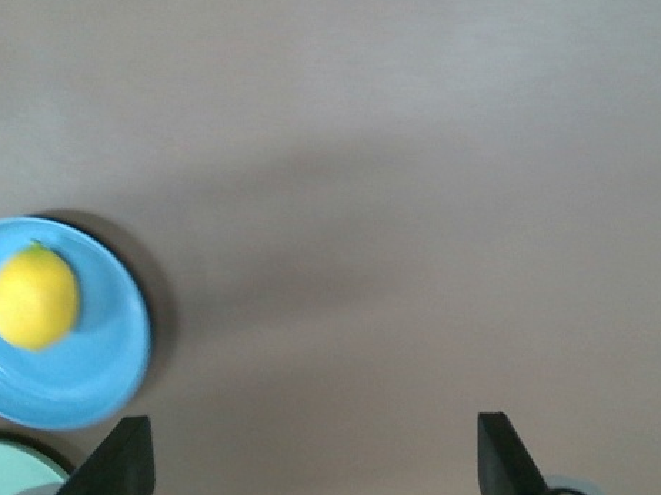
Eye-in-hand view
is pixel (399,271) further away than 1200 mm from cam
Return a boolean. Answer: False
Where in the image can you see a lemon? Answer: (32,297)
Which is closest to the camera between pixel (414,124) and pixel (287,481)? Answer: pixel (414,124)
